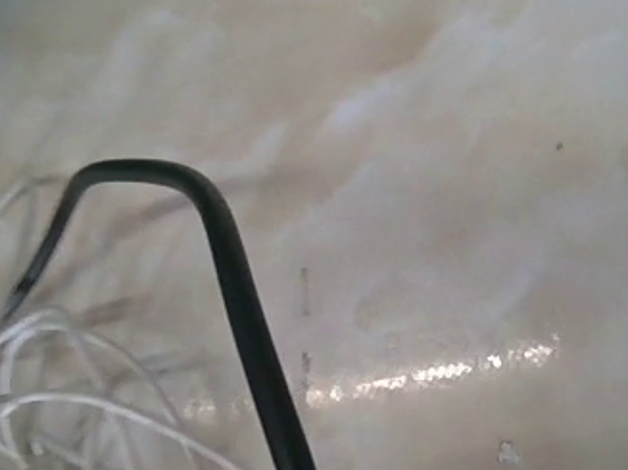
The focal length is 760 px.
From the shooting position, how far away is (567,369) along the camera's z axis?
129 millimetres

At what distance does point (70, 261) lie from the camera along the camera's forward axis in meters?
0.167

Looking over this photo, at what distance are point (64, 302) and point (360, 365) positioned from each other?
6.8cm

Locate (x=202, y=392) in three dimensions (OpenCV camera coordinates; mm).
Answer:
(-23, 32, 153)

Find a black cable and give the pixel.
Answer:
(254,338)

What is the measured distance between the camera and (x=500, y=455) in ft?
0.430

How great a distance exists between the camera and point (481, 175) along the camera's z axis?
13.8 centimetres

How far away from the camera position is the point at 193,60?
16.1cm

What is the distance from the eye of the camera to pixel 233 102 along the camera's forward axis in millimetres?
156

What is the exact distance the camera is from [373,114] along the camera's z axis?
5.75 inches

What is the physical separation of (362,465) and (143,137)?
0.267 feet

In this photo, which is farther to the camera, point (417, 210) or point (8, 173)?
point (8, 173)

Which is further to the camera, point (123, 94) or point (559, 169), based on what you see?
point (123, 94)

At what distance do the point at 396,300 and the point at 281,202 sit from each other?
3.0 cm

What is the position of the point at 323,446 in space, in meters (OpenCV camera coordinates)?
(0.002, 0.041, 0.143)

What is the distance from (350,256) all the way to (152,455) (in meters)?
0.060

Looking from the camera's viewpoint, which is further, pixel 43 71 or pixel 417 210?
pixel 43 71

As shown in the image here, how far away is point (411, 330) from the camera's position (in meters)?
0.139
